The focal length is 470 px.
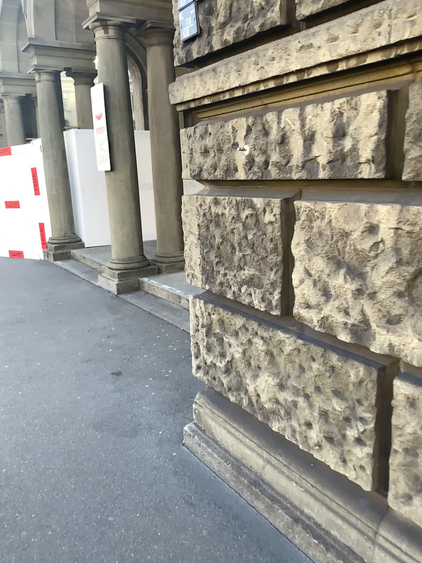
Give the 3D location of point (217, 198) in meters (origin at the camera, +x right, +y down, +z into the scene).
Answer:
(0.03, -0.34, 2.06)

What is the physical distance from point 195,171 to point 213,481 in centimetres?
148

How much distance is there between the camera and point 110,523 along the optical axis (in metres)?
2.02

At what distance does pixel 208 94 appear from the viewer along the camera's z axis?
1936 millimetres

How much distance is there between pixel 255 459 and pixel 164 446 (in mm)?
674

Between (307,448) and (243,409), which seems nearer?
(307,448)

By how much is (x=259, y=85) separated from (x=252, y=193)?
403 millimetres

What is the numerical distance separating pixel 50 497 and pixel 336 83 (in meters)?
2.16

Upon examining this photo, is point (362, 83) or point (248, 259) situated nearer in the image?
point (362, 83)

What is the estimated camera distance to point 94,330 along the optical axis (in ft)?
15.3

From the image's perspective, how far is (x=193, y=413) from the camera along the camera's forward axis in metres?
2.54

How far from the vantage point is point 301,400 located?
1.78 m

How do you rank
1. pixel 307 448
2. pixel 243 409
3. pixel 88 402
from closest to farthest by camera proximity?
pixel 307 448 → pixel 243 409 → pixel 88 402

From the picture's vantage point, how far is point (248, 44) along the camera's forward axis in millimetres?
1772

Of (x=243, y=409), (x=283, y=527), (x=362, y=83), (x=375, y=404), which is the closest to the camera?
(x=362, y=83)

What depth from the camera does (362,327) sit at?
1457 millimetres

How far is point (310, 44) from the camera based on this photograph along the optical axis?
1438 millimetres

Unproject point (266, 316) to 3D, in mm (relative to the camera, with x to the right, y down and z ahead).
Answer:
(228, 169, 1898)

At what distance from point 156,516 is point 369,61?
194 cm

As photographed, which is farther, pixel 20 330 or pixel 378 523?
pixel 20 330

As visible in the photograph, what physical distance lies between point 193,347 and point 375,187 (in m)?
1.30

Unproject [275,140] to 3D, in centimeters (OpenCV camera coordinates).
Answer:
(23, -49, 168)

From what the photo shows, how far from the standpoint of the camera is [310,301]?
64.8 inches
